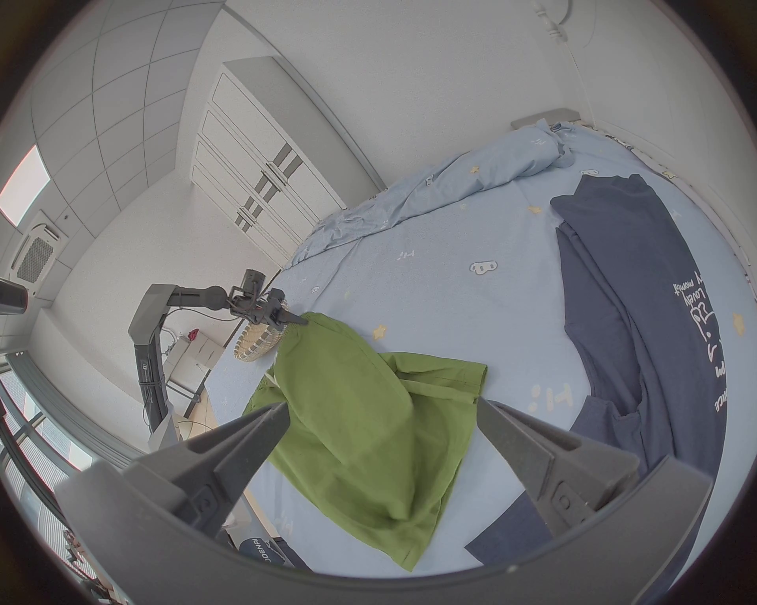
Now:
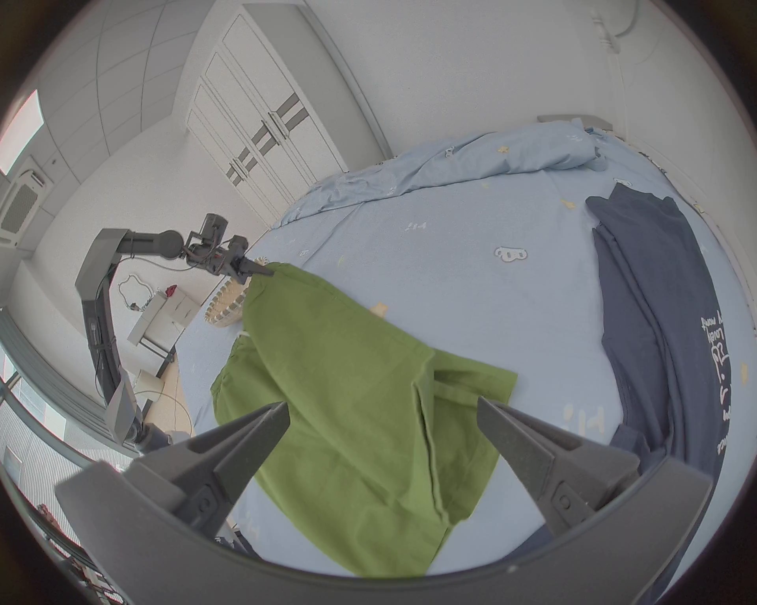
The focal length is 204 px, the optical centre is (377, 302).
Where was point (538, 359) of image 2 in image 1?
[507, 352]
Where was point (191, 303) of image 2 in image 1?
[213, 344]
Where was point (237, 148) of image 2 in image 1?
[242, 198]
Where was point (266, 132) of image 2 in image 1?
[267, 181]
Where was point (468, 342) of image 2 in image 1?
[450, 346]
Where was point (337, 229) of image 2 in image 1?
[341, 265]
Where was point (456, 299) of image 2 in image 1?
[439, 313]
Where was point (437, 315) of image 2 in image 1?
[424, 328]
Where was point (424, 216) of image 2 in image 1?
[412, 245]
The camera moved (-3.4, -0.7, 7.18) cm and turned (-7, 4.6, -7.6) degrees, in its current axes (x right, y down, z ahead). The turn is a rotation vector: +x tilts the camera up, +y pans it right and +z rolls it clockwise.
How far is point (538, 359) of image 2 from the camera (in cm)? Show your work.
Match in image 1: (507, 352)
Lens distortion: too large to triangulate
Depth ≈ 18.2 cm
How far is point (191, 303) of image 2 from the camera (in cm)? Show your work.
Match in image 1: (213, 344)
Lens distortion: too large to triangulate
Depth ≈ 230.8 cm
